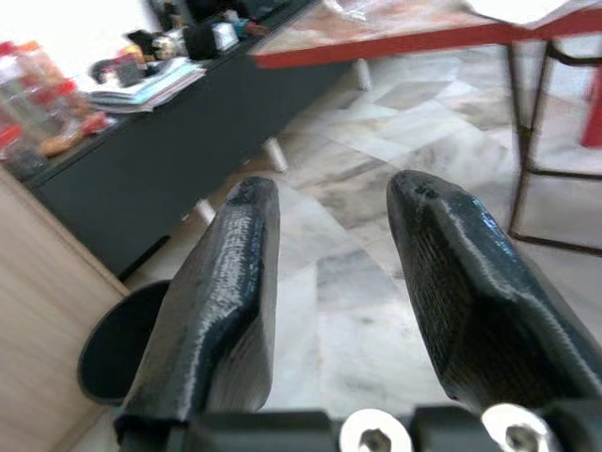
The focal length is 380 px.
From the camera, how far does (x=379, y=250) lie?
3.700ft

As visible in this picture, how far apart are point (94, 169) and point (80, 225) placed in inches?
5.76

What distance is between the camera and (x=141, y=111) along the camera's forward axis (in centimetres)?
100.3

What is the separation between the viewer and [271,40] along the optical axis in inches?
19.12

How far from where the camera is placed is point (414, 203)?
0.253 feet

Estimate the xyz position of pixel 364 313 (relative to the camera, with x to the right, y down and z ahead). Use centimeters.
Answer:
(16.8, 24.6, 99.4)

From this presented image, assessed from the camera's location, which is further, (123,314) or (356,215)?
(356,215)

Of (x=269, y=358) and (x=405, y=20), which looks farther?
(x=405, y=20)

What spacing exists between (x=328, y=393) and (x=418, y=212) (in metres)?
0.896

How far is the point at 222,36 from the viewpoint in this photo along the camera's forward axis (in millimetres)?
1185

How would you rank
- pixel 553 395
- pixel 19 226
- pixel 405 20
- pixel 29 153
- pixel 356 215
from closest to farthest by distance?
1. pixel 553 395
2. pixel 405 20
3. pixel 19 226
4. pixel 29 153
5. pixel 356 215

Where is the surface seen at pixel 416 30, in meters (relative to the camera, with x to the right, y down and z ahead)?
(0.103, -0.167, 0.338)

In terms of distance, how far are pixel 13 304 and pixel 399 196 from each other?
943mm

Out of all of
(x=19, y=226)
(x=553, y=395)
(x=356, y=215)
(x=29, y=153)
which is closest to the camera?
(x=553, y=395)

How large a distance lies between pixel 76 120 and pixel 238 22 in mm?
585

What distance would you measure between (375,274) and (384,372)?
281 mm

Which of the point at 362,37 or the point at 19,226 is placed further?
the point at 19,226

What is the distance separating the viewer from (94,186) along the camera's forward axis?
3.181ft

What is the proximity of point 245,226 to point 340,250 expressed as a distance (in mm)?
1118

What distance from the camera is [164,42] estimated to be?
1325 mm

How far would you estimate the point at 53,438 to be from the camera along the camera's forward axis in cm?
88.7

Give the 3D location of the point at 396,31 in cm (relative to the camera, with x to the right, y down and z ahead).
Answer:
(8.9, -17.3, 35.1)

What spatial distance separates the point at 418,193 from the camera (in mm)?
77
